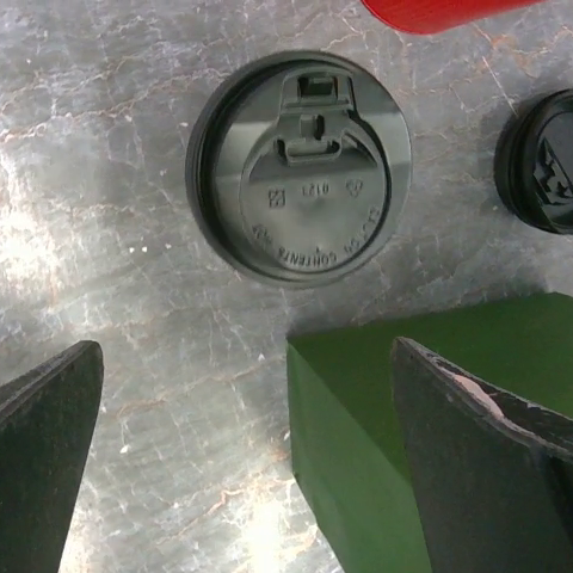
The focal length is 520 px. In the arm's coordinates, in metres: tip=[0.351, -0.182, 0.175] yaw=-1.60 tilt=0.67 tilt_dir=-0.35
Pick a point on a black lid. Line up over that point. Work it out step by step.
Black lid: pixel (564, 154)
Spot straight below the gripper: (176, 252)
Offset right in the picture ~ 0.251 m
Offset up in the picture ~ 0.057 m
Picture right, in the arm's axes = (cos(yaw), sin(yaw)) = (cos(-1.60), sin(-1.60)) = (-0.029, -1.000)
Picture up, in the arm's axes = (-sin(yaw), cos(yaw)) = (1.000, -0.029)
Move = offset right * picture right + offset up * picture up = 0.251 * (-0.029, -1.000) + 0.057 * (1.000, -0.029) = (0.050, -0.253) m
New position = tip + move = (0.351, -0.182) + (0.050, -0.253) = (0.401, -0.435) m
Distance to move = sqrt(0.050**2 + (-0.253)**2) = 0.258 m
Lined up before moving (within 0.02 m)? 0.258 >= 0.02, so no
